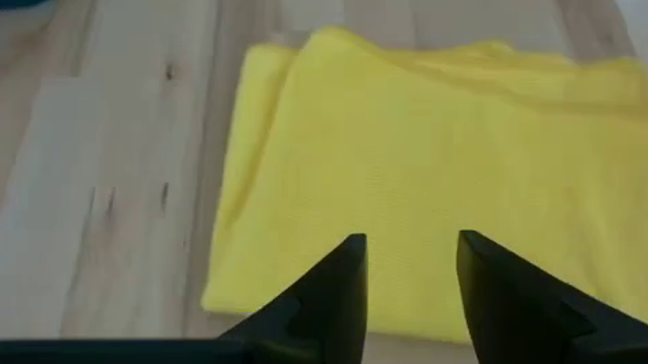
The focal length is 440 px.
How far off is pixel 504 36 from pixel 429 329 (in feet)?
0.60

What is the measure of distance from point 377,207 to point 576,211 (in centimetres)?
9.3

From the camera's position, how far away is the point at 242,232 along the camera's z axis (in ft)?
0.67

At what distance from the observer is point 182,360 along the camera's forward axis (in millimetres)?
37

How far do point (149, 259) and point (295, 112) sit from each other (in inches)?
3.99

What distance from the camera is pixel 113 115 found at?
25.7 centimetres

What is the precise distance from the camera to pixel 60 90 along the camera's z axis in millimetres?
267

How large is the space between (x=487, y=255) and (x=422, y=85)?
0.533 ft

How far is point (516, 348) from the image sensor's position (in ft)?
0.23

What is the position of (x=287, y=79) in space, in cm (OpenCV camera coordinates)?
(-1.9, -5.5, 24.1)

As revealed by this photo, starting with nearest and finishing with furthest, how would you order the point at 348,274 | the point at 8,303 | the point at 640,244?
the point at 348,274
the point at 640,244
the point at 8,303

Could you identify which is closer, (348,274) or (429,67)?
(348,274)

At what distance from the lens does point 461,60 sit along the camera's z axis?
243 millimetres

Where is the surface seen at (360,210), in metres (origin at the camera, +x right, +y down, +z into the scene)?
(0.018, 0.013, 0.205)

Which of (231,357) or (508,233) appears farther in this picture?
(508,233)

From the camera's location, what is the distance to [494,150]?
0.21 m

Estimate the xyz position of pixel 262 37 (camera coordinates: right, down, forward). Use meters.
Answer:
(-0.037, -0.088, 0.272)

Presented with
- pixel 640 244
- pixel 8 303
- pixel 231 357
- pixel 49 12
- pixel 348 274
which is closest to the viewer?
pixel 231 357

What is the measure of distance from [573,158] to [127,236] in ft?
0.73

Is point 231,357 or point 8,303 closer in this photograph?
point 231,357

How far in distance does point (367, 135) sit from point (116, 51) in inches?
6.47

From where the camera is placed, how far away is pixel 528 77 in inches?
9.05

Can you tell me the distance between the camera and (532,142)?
0.695 ft
